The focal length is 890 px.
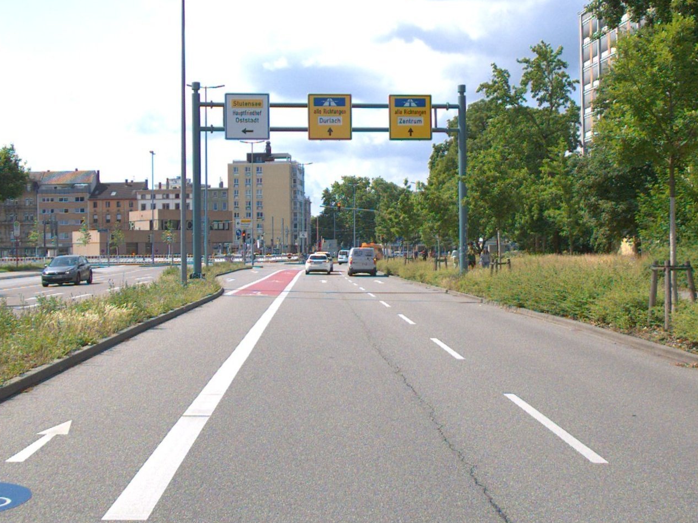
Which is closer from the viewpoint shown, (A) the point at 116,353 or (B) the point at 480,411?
(B) the point at 480,411

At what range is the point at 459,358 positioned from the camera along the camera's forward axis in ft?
40.9

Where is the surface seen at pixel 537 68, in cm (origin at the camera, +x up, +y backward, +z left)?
(1340, -6444, -1374)

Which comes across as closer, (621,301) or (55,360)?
(55,360)

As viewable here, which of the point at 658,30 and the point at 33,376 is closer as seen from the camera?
the point at 33,376

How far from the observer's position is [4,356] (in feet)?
32.5

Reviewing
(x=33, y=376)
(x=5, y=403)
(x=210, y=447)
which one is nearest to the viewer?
(x=210, y=447)

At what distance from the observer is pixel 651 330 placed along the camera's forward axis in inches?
581

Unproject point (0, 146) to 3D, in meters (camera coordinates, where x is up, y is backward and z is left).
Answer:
(8.97, -71.76, 28.38)

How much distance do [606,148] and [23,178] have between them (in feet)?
217

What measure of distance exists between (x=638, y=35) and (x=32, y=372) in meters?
11.0

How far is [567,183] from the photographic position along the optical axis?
184 feet

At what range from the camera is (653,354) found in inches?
510

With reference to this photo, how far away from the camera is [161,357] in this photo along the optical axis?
11969 mm

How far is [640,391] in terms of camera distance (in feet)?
31.8

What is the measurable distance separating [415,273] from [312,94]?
45.6 feet

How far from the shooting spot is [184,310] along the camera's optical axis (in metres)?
20.5

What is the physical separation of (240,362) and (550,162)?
1888 inches

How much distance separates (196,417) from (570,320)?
37.3ft

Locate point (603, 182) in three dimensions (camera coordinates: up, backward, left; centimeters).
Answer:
(425, -4976, -1432)

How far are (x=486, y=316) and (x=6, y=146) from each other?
60810 mm

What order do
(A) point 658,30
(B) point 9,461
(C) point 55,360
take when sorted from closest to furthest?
(B) point 9,461 < (C) point 55,360 < (A) point 658,30

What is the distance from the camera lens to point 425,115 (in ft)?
117
